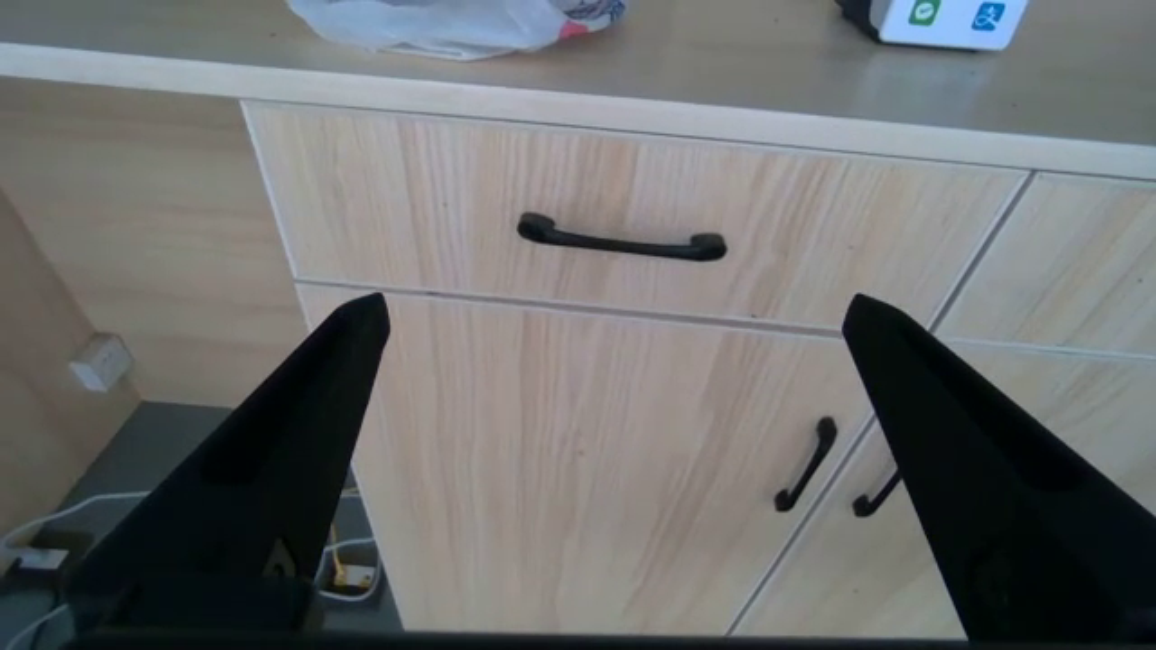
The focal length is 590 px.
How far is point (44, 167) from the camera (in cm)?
87.2
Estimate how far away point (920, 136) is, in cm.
31.6
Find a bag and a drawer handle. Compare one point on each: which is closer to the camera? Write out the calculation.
Bag: at (463, 29), depth ≈ 31.4 cm
Drawer handle: at (864, 504), depth ≈ 55.8 cm
Depths: 31.4 < 55.8
Answer: bag
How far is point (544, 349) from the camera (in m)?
0.45
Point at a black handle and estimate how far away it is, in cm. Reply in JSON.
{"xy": [539, 232], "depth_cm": 35.9}
